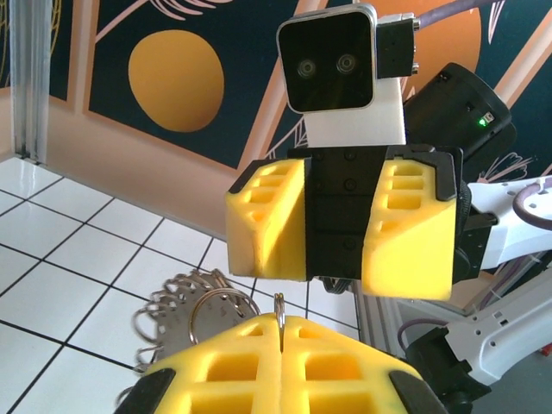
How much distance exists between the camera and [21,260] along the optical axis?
46.1 cm

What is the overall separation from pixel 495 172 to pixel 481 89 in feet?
1.639

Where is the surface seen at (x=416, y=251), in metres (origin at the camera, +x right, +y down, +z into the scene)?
(0.042, 0.013, 0.101)

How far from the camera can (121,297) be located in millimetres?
475

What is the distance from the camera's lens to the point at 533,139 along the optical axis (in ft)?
1.933

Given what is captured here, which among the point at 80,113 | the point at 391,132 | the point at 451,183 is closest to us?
the point at 451,183

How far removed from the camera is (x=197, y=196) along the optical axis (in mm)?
714

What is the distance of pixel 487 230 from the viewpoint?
0.834 feet

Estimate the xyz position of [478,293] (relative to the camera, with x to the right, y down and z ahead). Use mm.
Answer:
(454, 188, 752)

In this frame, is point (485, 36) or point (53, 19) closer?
point (485, 36)

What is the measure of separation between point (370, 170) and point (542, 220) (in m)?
0.191

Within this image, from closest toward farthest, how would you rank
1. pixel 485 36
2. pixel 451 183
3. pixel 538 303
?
pixel 451 183 < pixel 538 303 < pixel 485 36

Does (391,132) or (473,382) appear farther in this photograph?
(473,382)

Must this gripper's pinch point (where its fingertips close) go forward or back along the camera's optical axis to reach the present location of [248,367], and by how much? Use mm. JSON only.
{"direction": "back", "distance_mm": 23}

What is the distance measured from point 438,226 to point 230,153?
589 mm

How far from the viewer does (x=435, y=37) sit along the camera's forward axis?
0.532 m

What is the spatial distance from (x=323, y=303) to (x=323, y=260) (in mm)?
469

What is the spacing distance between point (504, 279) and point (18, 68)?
102.1 cm

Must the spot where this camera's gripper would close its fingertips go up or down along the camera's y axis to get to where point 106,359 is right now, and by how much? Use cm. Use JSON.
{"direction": "down", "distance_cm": 14.4}

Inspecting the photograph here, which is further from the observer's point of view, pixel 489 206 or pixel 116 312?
pixel 116 312

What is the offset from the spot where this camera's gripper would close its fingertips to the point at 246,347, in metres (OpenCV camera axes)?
(-0.007, -0.005, -0.021)

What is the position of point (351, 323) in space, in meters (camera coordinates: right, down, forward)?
(0.138, 0.204, 0.609)

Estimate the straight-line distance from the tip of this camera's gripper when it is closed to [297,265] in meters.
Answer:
0.058

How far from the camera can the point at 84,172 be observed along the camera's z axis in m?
0.717

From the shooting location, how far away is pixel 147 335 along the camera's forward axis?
1.422ft

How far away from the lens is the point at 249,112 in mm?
624

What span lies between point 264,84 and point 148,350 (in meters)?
0.453
